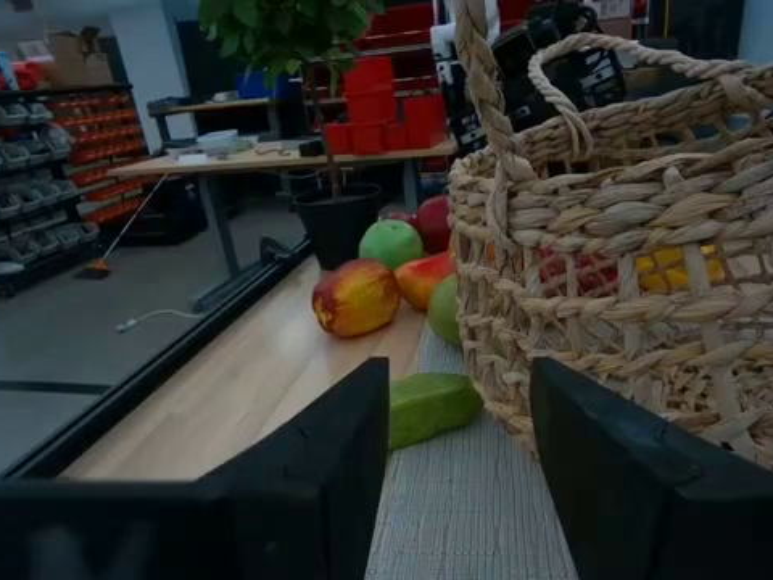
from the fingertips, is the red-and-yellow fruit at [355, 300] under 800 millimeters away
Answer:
yep
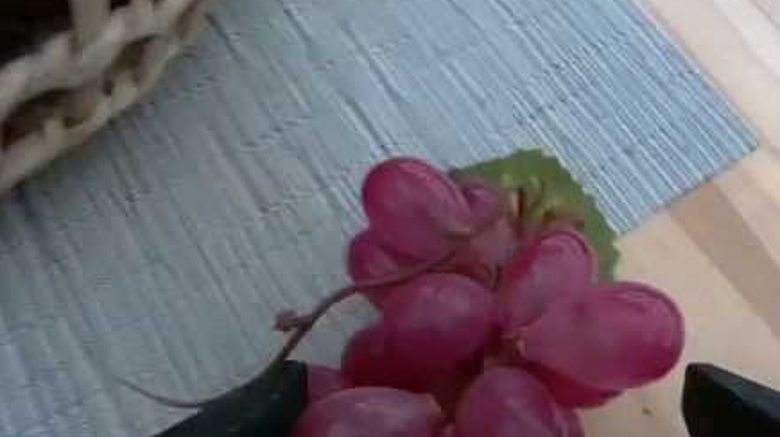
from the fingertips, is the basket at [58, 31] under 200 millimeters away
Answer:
yep
